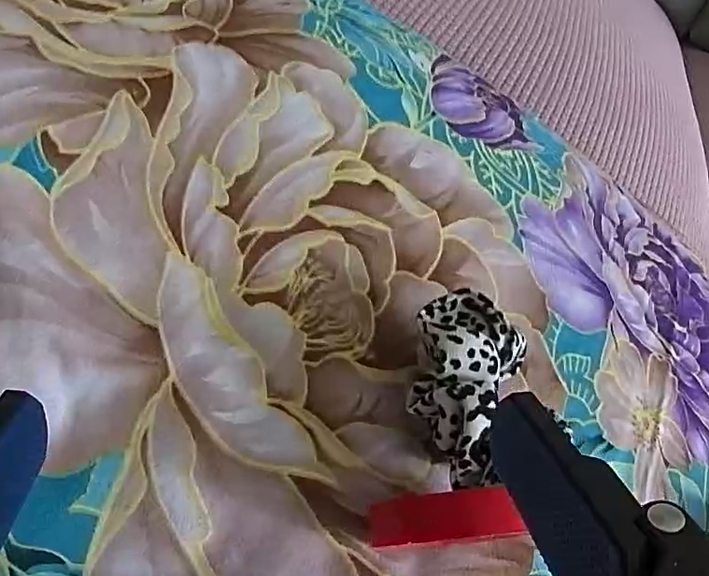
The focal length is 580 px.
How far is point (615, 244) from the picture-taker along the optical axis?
0.32 metres

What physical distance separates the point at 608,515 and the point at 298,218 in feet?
0.59

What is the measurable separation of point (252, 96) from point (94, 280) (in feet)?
0.39

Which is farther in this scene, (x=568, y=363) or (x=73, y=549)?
(x=568, y=363)

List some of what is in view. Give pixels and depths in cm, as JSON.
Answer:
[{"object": "black-and-white spotted scrunchie", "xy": [464, 377], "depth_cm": 18.6}, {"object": "red tape roll", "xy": [446, 516], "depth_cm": 16.1}]

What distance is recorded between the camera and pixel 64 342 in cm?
17.6

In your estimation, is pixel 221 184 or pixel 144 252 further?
pixel 221 184

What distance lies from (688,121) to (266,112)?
465 millimetres

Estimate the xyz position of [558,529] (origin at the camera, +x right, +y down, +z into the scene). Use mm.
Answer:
(37, 43, 91)

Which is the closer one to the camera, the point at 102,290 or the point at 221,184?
the point at 102,290

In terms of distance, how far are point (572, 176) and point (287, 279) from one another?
210mm

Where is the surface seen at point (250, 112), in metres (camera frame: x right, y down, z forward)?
(-0.046, -0.079, 0.249)

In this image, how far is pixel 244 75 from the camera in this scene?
0.26m

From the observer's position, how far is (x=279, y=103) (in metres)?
0.26

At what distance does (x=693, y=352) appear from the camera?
1.018 feet

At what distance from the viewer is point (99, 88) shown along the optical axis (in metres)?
0.22

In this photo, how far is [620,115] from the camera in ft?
1.35

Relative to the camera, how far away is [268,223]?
22.9cm
